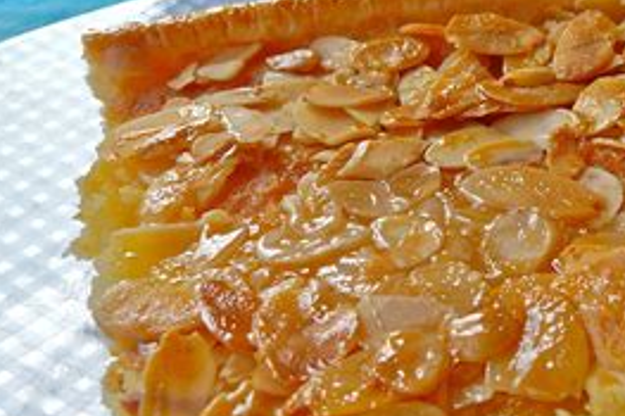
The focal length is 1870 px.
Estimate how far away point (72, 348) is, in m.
0.256
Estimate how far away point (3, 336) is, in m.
0.258
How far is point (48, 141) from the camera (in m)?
0.306
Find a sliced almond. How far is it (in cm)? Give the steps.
Pixel: (531, 191)
Edge pixels: (459, 179), (602, 205)
Span in the image = sqrt((602 - 459)**2 + (205 - 179)**2) = 145 px
Real span ~ 2.0 cm
Depth = focal length * real span / span in the image = 1870 * 2.0 / 145 = 25.8 cm
